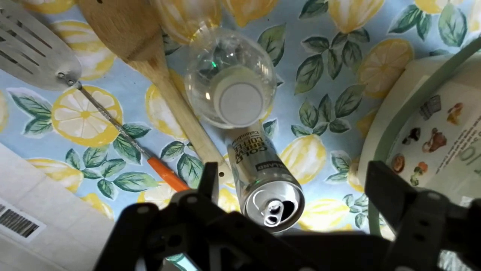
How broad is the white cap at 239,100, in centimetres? Something like 2.7 centimetres.
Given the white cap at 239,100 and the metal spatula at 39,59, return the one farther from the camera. The metal spatula is the farther one.
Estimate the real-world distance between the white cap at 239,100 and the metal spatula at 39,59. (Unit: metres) I'd say 0.255 metres.
